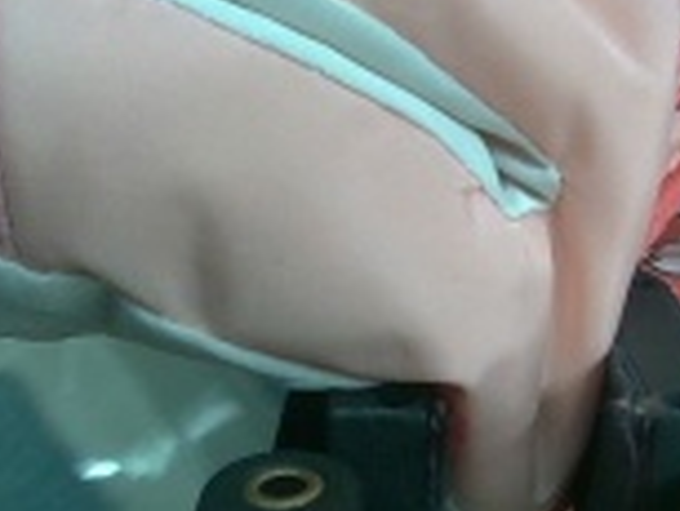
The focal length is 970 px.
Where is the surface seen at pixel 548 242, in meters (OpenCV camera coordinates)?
(0.018, -0.001, 0.082)

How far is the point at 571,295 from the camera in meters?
0.082

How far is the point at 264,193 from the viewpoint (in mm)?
75

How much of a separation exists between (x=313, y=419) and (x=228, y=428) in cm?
25.2

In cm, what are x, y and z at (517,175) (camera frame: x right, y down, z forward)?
(1.5, -0.7, 8.0)

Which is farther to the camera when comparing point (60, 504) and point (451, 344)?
point (60, 504)

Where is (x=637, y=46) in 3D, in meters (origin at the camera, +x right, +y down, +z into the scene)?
(0.025, -0.017, 0.079)

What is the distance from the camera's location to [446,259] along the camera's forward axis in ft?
0.252

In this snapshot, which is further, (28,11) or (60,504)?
(60,504)

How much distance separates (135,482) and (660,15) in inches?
10.49

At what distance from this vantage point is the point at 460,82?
0.255 ft

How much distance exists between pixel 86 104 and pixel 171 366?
271 millimetres

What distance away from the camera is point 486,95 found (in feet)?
0.255

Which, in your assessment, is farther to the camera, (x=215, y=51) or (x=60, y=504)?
(x=60, y=504)

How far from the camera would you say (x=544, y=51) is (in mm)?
76

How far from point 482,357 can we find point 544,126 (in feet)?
0.064

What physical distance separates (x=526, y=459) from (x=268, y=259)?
3.1cm

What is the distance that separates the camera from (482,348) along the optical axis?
3.12 inches

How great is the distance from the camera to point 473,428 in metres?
0.084

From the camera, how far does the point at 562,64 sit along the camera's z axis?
7.6 centimetres
